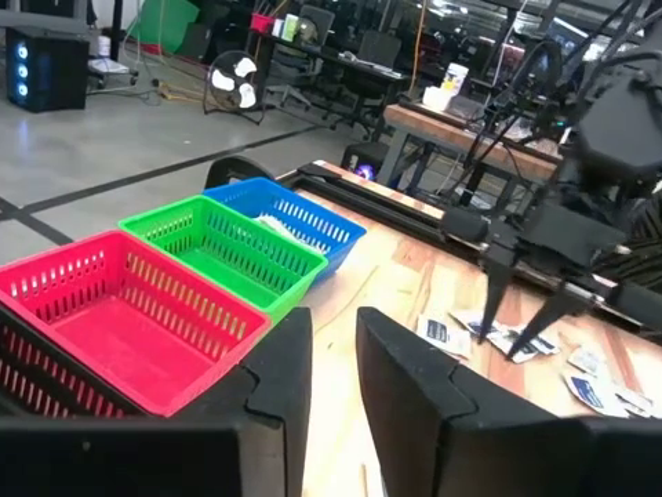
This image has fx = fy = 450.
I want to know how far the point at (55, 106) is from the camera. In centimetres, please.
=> around 308.5cm
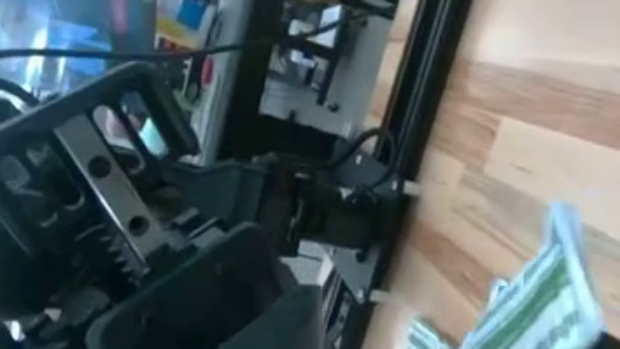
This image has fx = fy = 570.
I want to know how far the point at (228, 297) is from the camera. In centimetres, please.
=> around 16.9cm
